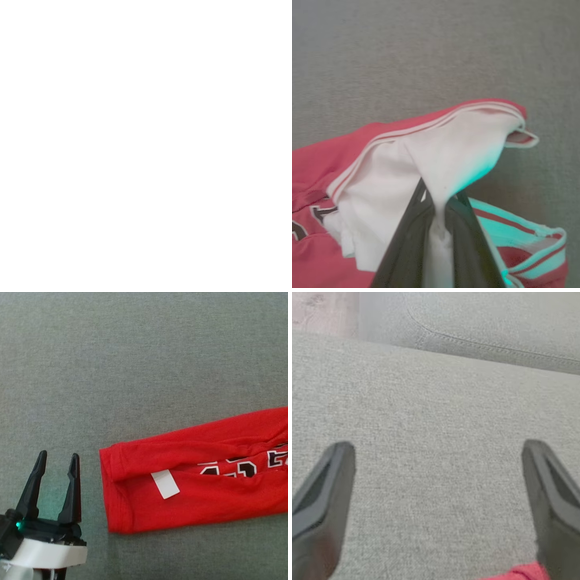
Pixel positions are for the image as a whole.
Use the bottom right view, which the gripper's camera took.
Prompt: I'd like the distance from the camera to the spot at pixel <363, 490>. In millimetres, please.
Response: 212 millimetres

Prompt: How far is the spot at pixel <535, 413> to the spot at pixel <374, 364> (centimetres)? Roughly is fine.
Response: 13 centimetres

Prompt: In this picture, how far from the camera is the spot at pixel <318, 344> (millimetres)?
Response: 364 millimetres

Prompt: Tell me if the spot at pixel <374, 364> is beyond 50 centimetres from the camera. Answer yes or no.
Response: no

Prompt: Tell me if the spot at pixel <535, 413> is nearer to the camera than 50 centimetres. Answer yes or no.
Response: yes

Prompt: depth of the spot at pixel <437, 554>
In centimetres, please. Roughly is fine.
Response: 19 centimetres

